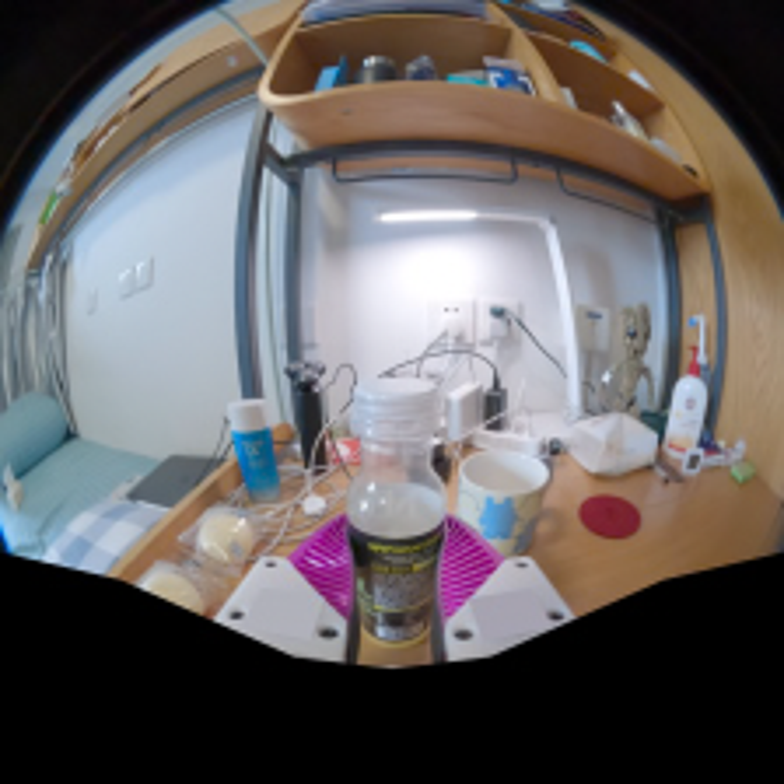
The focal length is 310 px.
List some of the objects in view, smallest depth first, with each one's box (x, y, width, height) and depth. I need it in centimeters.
1. white paper cup: [458, 452, 92, 104], 23.0 cm
2. red round coaster: [581, 497, 59, 42], 27.1 cm
3. blue bottle: [228, 399, 52, 105], 31.6 cm
4. white tissue pack: [570, 413, 88, 63], 35.5 cm
5. black electric shaver: [284, 360, 42, 109], 41.1 cm
6. white desk lamp: [378, 210, 203, 214], 44.1 cm
7. white power strip: [472, 430, 74, 25], 48.3 cm
8. black laptop: [126, 455, 98, 53], 55.5 cm

